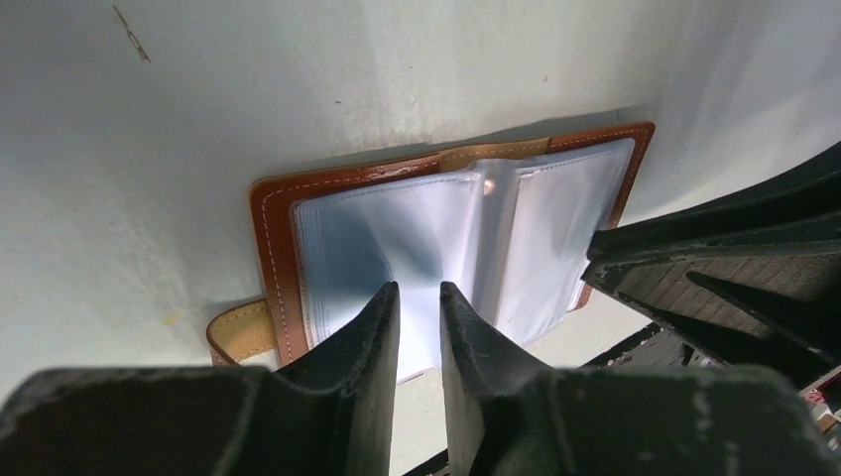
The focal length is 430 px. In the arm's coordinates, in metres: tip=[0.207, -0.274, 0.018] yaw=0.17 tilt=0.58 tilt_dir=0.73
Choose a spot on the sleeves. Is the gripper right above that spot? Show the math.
Sleeves: pixel (398, 228)
Spot straight below the gripper: (409, 280)
Offset right in the image ≈ -0.004 m
Offset up in the image ≈ 0.023 m
Image right, in the arm's axes = (cos(yaw), sin(yaw)) = (cos(0.17), sin(0.17)) = (0.986, 0.169)
Image up, in the arm's axes = (-sin(yaw), cos(yaw)) = (-0.169, 0.986)
Move = offset right × image right + offset up × image up = -0.004 × (0.986, 0.169) + 0.023 × (-0.169, 0.986) = (-0.008, 0.022) m
New position = tip + move = (0.207, -0.274) + (-0.008, 0.022) = (0.199, -0.252) m
Length of the move = √((-0.008)² + 0.022²) = 0.023 m
Lined up (within 0.02 m)? 0.023 ≥ 0.02, so no
